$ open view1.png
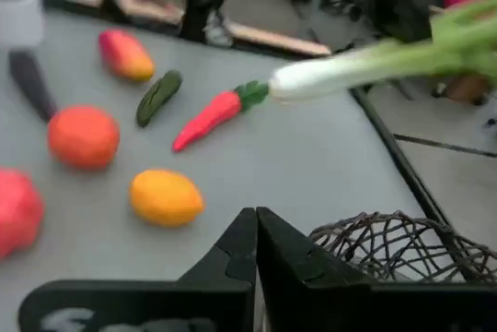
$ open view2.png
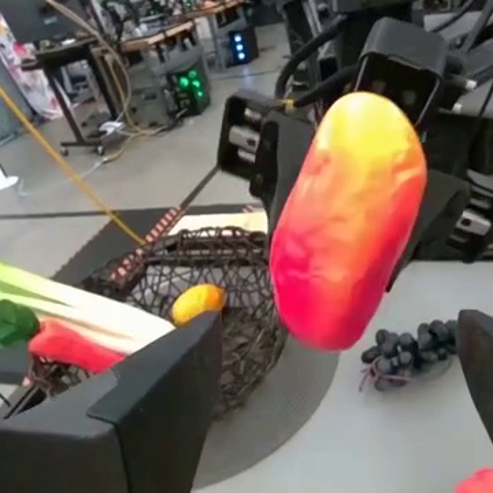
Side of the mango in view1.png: left.
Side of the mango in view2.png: right.
